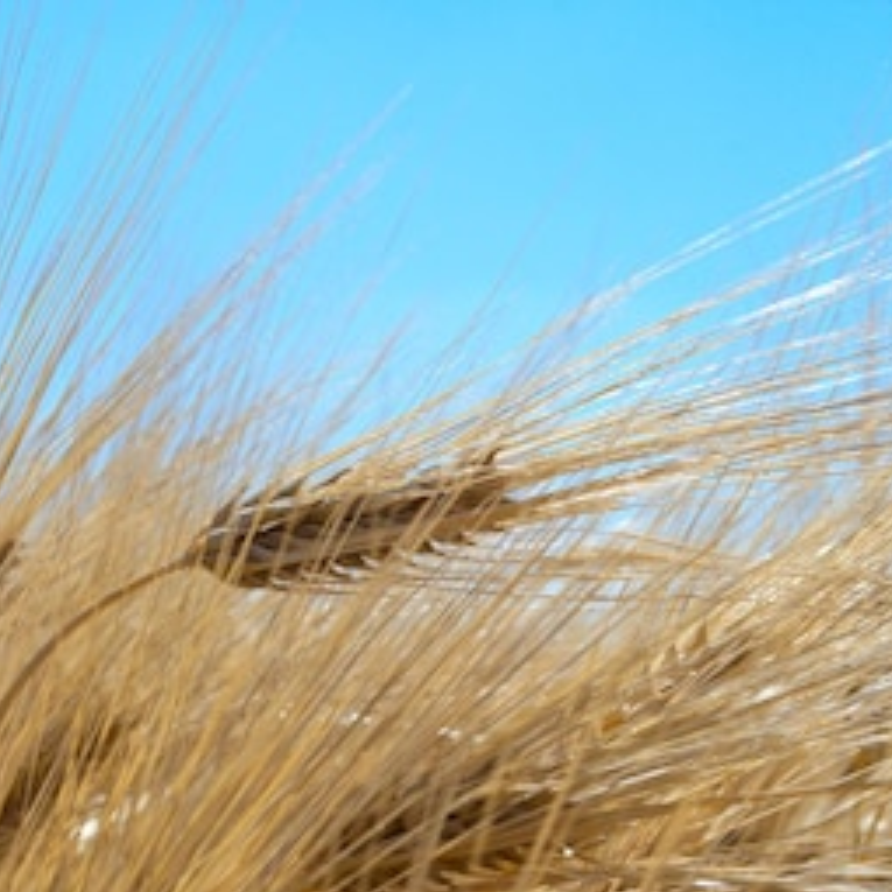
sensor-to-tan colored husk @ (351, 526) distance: 528 mm
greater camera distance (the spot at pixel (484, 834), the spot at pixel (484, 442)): The spot at pixel (484, 442)
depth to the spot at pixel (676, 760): 470 mm
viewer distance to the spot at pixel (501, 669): 481 mm
